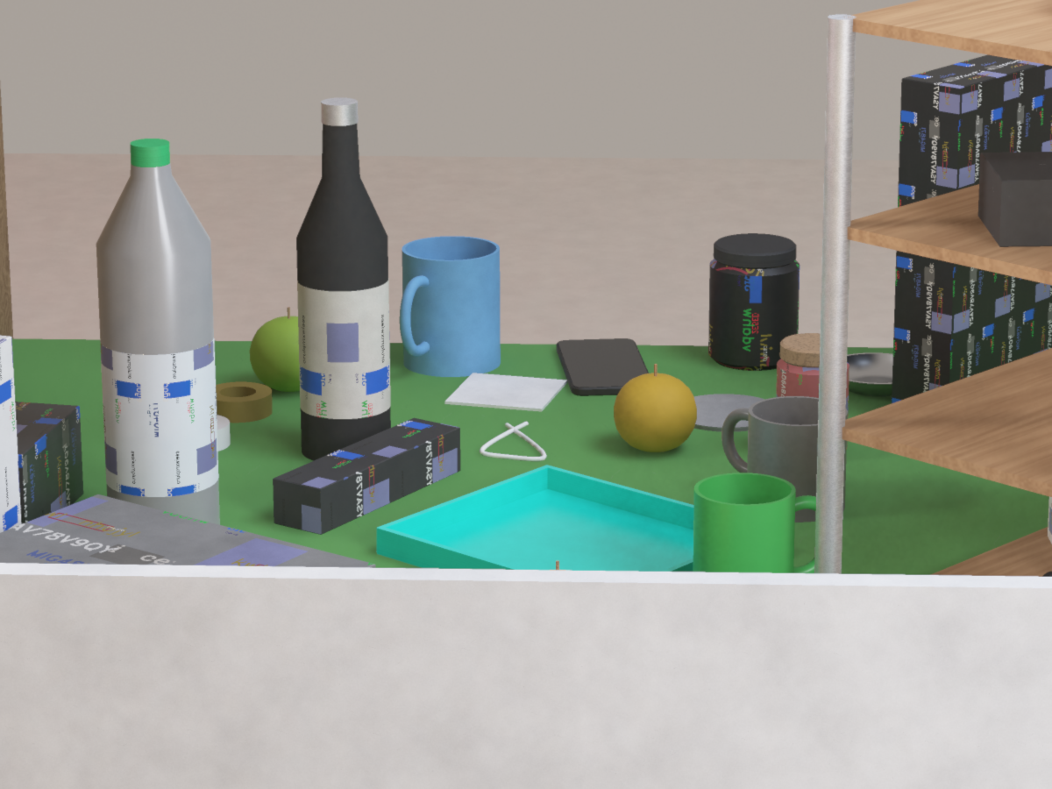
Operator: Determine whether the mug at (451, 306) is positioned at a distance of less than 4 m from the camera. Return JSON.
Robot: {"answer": true}
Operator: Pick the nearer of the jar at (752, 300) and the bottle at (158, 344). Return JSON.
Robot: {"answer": "bottle"}
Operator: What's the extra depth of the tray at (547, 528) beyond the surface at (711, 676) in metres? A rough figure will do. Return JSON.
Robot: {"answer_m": 0.6}
